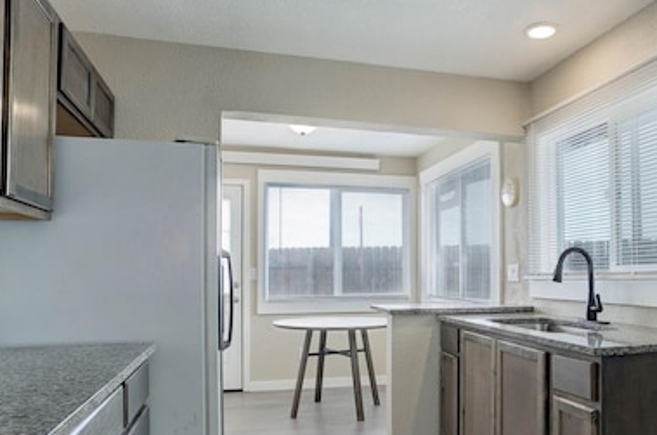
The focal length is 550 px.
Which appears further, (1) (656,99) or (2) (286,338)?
(2) (286,338)

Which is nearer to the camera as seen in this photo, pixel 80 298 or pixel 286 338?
pixel 80 298

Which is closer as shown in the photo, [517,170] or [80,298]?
[80,298]

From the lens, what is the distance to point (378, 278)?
587 cm

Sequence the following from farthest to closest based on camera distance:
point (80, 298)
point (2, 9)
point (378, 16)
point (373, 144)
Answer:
point (373, 144) > point (378, 16) > point (80, 298) > point (2, 9)

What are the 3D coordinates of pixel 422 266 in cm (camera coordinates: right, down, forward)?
(101, 52, 578)

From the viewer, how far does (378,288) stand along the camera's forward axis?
5854 millimetres

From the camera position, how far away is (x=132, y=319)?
87.8 inches

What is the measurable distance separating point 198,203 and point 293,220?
11.4ft

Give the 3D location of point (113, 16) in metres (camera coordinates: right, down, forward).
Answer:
(-0.99, -0.93, 2.92)

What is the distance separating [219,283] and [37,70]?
0.97 m

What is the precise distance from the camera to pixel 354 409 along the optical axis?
4606 mm

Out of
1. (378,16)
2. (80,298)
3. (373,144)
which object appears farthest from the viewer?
(373,144)

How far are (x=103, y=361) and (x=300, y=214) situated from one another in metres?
4.04

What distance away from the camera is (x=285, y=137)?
208 inches

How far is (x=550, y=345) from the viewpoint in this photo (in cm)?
203

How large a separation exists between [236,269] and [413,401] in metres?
2.81

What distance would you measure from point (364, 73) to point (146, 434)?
7.38 feet

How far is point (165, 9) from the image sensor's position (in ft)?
9.22

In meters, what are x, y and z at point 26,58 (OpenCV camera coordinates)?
(-0.93, -0.49, 1.98)

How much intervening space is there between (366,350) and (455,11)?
9.82ft

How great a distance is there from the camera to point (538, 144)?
333 cm

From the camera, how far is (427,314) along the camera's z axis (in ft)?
10.8
